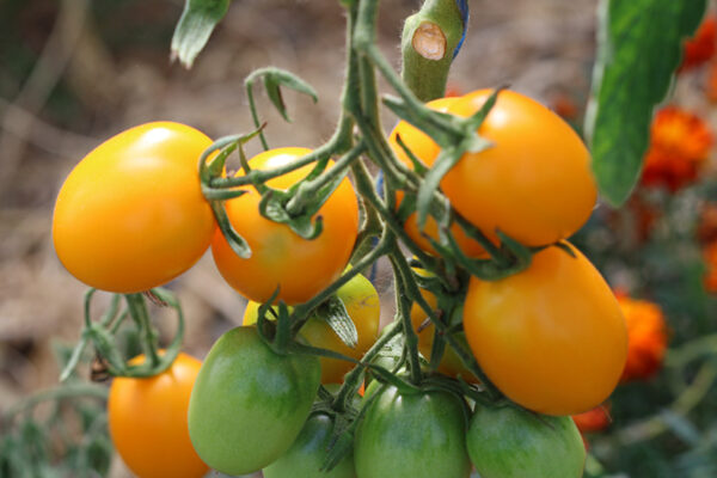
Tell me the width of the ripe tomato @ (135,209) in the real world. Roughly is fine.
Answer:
Approximately 5cm.
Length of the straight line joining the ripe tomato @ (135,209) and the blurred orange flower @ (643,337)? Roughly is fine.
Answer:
Approximately 43cm.
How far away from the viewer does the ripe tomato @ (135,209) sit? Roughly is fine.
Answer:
Approximately 33cm.
